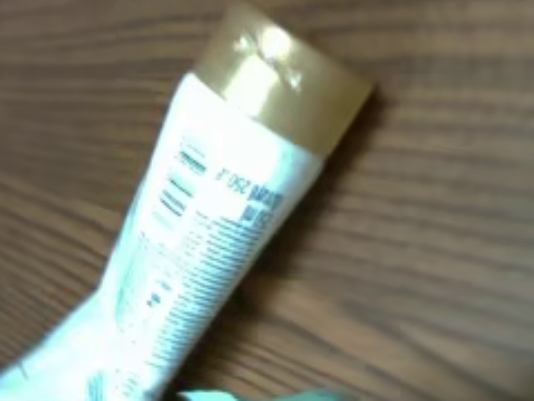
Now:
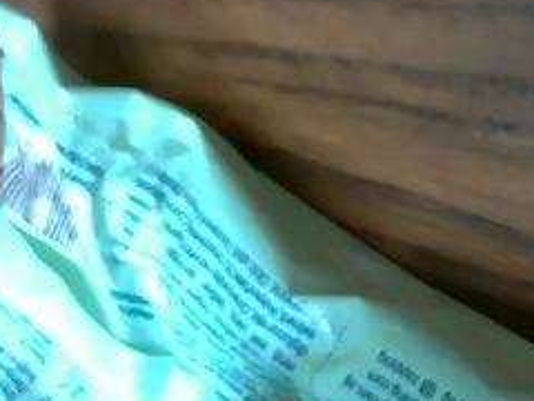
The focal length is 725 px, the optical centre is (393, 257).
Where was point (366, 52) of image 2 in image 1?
out of view
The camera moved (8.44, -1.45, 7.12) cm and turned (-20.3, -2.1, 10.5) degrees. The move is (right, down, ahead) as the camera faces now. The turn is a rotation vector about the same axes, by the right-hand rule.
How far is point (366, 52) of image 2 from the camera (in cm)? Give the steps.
In image 1: out of view, so can't triangulate
Depth ≈ 10.4 cm
